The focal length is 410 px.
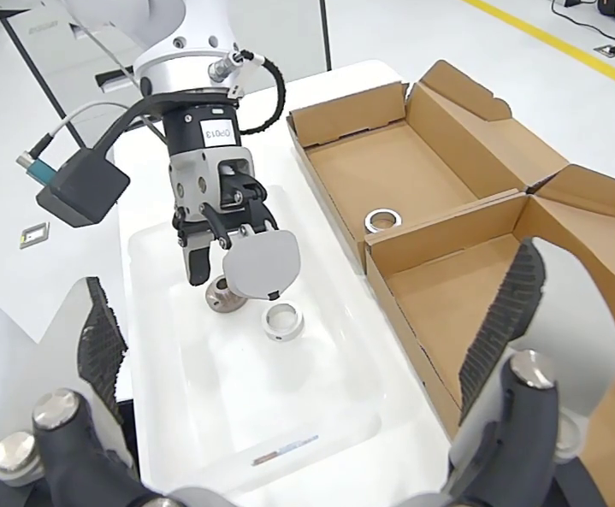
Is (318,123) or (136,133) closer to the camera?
(318,123)

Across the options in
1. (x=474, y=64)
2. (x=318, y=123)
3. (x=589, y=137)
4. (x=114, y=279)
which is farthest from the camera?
(x=474, y=64)

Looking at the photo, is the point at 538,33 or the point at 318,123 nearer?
the point at 318,123

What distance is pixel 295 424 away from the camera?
1.363ft

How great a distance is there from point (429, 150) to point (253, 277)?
1.590ft

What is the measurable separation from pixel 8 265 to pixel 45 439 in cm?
190.9

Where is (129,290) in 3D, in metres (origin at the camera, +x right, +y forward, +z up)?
(-0.236, 0.544, -0.048)

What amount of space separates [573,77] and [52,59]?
216.8 cm

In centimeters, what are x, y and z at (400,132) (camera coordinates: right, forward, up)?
(15.5, 70.9, 21.0)

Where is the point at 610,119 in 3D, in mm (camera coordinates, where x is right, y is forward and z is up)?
(1306, 1695, 584)

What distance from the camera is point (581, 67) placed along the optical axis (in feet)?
6.455

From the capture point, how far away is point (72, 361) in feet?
0.290

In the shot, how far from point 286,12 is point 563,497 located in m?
1.190

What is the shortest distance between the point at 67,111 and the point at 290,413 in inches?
39.75

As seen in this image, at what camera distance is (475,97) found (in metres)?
0.763

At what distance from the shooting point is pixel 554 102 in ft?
6.010

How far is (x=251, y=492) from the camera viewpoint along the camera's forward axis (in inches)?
15.06

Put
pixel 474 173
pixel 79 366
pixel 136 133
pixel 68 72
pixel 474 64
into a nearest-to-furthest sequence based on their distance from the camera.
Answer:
pixel 79 366
pixel 474 173
pixel 136 133
pixel 68 72
pixel 474 64

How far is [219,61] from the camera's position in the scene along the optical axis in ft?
0.926

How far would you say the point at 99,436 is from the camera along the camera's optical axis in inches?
3.07

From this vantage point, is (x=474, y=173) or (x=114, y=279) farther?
(x=114, y=279)

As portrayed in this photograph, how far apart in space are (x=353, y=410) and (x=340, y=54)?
237.8 cm

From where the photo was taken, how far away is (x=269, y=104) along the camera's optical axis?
813 millimetres
